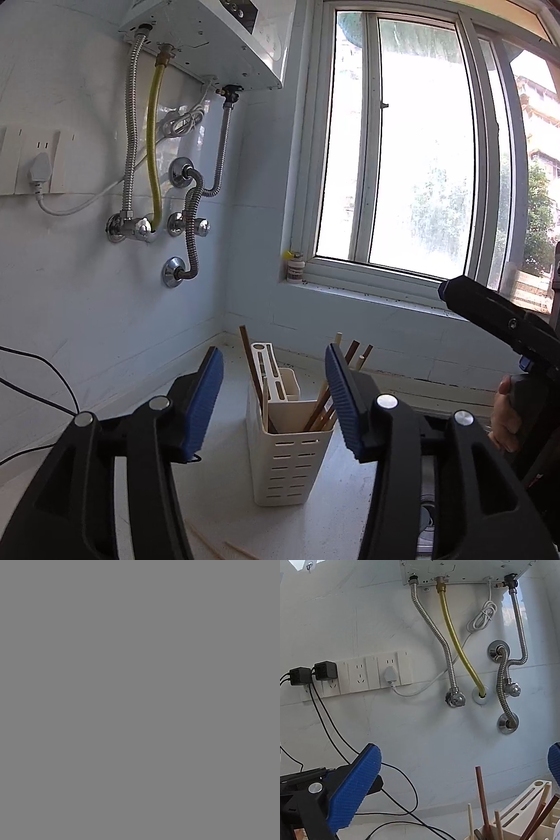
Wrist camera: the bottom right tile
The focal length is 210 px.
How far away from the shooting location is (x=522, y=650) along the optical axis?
47.7 cm

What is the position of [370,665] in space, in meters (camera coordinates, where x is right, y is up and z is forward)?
(-0.131, 0.088, 0.528)

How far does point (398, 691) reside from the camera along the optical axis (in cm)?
54.0

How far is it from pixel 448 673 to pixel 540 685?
11.42 inches

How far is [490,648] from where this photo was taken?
53.2 cm

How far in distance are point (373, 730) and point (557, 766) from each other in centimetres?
50.6

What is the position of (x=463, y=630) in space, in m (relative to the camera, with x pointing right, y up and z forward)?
(0.114, 0.188, 0.528)

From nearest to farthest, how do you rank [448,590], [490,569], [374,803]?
[490,569] → [448,590] → [374,803]

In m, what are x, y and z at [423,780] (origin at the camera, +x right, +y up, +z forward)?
(0.003, -0.230, 0.560)

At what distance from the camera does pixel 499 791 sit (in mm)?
562

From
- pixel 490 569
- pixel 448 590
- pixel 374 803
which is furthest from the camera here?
pixel 374 803

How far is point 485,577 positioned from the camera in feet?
1.572

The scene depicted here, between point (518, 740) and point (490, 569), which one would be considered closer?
point (490, 569)

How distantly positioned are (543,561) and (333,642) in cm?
71.4

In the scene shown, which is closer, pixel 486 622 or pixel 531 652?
pixel 486 622

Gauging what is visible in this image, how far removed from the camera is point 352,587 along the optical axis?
1.720 feet

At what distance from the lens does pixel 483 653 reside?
0.536 m

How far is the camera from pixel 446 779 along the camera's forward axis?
56.1 centimetres

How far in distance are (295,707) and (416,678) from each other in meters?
0.387

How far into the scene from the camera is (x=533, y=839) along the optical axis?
10.98 inches

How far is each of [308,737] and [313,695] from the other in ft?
0.429

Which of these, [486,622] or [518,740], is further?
[518,740]

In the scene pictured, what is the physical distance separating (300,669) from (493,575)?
1.877 feet
